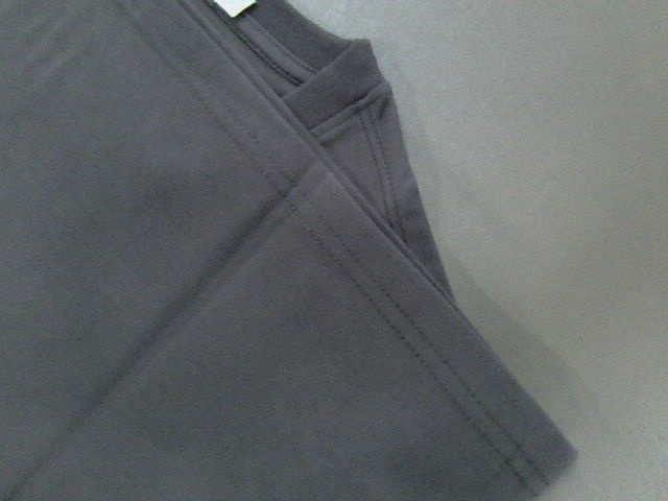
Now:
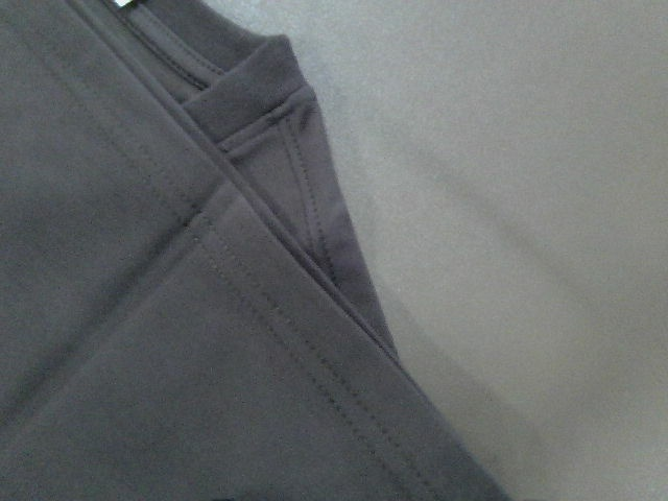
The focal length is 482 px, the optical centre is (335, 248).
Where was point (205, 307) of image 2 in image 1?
[300, 262]
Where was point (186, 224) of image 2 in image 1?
[285, 195]
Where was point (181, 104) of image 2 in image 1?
[281, 98]
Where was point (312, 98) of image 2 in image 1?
[389, 92]
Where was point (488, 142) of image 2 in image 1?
[538, 127]
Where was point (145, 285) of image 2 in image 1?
[252, 244]
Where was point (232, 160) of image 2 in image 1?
[322, 143]
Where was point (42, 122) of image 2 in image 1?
[169, 113]
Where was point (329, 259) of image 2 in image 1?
[401, 224]
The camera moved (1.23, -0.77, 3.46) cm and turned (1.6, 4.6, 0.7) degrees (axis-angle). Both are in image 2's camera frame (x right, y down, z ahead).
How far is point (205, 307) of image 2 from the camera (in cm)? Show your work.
In image 1: (300, 262)
Lens distortion: small
Without the rotation = (300, 262) rotated by (-1.6, -4.6, -0.7) degrees = (261, 276)
Shift in x = 261 - 205 = 56 px
Pixels from centre = 261 - 335 = -74 px
Depth = (focal length * move right - pixels from centre * move ahead) / shift = (482 * 1.23 - (-74) * 3.46) / 56 = (592.86 - (-256.04)) / 56 = 848.9 / 56 = 15.2 cm
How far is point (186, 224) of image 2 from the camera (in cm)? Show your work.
In image 1: (285, 195)
Lens distortion: small
Without the rotation = (285, 195) rotated by (-1.6, -4.6, -0.7) degrees = (245, 209)
Shift in x = 245 - 186 = 59 px
Pixels from centre = 245 - 335 = -90 px
Depth = (focal length * move right - pixels from centre * move ahead) / shift = (482 * 1.23 - (-90) * 3.46) / 59 = (592.86 - (-311.4)) / 59 = 904.26 / 59 = 15.3 cm
